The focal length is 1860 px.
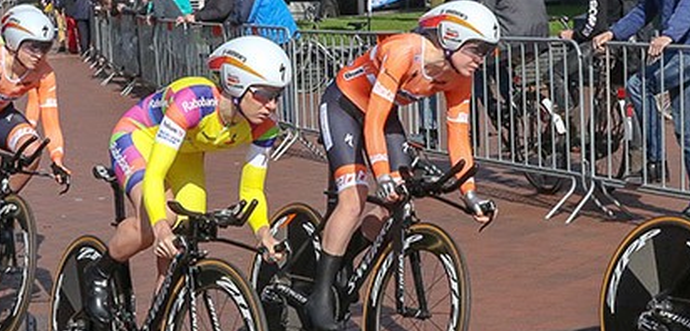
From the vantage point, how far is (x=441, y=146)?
50.6ft

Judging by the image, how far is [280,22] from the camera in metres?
18.6

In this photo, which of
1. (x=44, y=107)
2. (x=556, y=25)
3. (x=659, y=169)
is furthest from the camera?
(x=556, y=25)

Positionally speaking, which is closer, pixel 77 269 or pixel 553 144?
pixel 77 269

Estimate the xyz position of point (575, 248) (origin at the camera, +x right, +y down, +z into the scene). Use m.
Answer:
(1.43, 0.51, 11.48)

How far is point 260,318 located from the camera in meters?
6.31

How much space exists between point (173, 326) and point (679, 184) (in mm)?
6293

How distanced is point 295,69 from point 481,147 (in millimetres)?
3468

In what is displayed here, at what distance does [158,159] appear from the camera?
6906 mm

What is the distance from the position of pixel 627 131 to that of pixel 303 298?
5258mm

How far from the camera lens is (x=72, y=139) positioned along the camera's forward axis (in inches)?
809

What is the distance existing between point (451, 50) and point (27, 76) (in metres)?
2.94

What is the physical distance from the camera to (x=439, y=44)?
7560mm

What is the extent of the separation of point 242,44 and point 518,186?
25.6 ft

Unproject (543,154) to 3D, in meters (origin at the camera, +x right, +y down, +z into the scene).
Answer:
(1.45, -0.08, 13.52)

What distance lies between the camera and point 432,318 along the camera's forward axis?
7330 millimetres

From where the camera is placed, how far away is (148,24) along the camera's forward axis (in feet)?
88.7

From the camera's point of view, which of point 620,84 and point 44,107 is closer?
point 44,107

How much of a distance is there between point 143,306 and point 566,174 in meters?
4.34

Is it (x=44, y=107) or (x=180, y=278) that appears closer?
(x=180, y=278)

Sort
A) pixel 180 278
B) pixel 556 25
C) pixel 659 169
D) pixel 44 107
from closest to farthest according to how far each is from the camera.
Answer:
pixel 180 278, pixel 44 107, pixel 659 169, pixel 556 25

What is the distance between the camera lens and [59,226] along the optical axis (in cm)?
1323

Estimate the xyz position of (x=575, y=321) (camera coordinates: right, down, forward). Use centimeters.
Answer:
(115, 78, 919)
